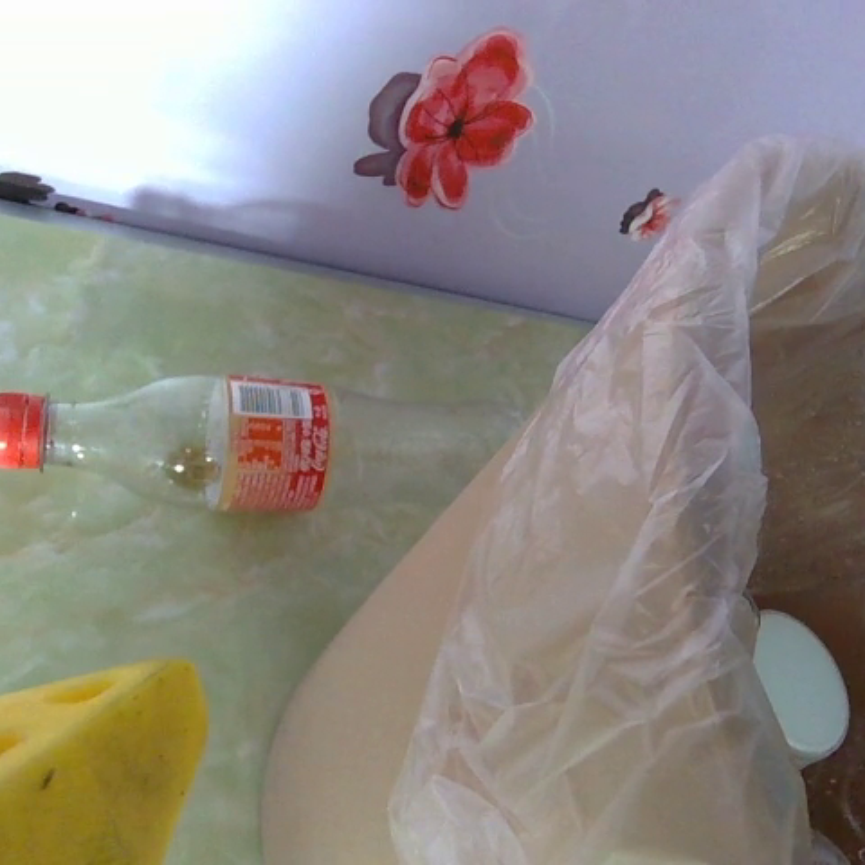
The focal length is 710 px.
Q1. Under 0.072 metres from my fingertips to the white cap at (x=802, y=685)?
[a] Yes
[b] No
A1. b

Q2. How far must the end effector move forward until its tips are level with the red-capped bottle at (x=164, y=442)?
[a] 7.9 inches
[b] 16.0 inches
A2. a

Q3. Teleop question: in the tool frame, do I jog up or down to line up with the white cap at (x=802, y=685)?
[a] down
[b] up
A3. a

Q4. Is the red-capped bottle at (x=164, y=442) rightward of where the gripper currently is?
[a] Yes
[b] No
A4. b

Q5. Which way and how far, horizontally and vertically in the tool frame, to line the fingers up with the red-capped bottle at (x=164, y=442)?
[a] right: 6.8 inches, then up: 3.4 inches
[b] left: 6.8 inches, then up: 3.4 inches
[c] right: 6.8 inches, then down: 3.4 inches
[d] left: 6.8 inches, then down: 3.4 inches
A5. d

